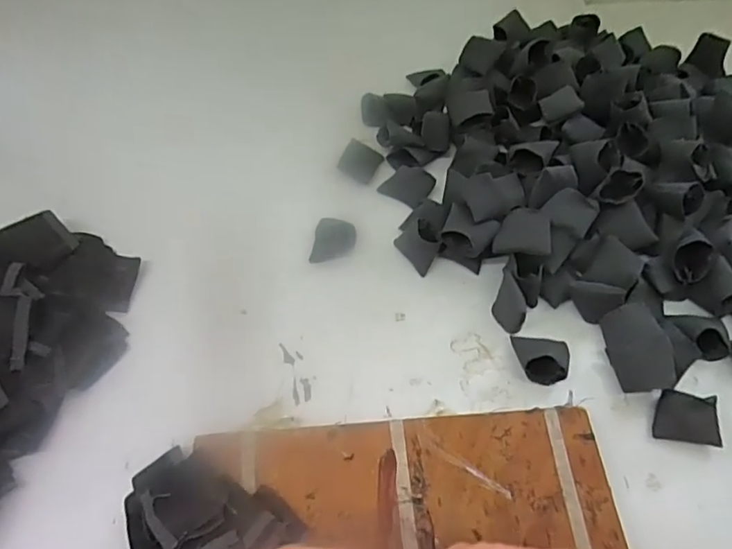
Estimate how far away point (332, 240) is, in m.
0.464
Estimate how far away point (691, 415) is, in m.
0.368
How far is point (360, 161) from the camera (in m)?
0.507
